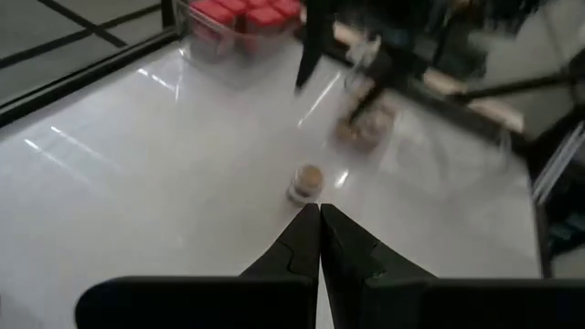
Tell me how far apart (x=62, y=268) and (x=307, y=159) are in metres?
0.32

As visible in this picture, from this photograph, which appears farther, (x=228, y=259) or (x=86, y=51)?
(x=86, y=51)

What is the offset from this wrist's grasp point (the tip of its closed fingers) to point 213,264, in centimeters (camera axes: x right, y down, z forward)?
(-9.9, 8.8, 21.5)

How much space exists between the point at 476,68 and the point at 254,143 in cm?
30.1

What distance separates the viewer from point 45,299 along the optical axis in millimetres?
269

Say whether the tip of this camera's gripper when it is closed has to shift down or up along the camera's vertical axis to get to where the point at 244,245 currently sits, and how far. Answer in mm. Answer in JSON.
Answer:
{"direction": "down", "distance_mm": 73}

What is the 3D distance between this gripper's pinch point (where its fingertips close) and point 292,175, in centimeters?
32.2

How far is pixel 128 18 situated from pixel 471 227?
2382mm

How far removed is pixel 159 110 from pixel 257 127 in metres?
0.15

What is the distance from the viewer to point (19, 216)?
30.5 cm

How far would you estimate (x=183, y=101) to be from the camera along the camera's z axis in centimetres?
46.6

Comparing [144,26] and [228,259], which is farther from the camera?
[144,26]

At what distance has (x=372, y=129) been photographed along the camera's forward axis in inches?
18.75

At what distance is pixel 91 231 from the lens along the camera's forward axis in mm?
314

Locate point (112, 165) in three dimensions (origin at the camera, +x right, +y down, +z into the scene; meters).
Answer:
(-0.227, -0.002, 0.368)

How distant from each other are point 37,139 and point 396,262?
0.46 meters

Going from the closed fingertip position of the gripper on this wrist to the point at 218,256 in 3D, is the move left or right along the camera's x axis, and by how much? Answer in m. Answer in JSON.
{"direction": "left", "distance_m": 0.096}

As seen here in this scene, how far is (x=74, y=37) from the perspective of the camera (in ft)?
5.77

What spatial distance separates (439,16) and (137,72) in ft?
1.47

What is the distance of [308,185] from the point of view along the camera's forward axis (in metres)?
0.37

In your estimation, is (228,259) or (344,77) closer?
(228,259)

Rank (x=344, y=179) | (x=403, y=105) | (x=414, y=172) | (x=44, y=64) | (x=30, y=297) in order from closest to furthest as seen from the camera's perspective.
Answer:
(x=30, y=297) → (x=344, y=179) → (x=414, y=172) → (x=403, y=105) → (x=44, y=64)

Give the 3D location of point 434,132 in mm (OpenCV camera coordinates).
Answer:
(279, -70, 588)

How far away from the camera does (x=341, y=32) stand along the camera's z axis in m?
0.74

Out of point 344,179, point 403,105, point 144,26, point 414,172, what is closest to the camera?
point 344,179

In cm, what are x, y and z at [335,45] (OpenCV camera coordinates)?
(9.4, -28.4, 68.8)

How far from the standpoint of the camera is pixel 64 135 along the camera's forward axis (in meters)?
0.38
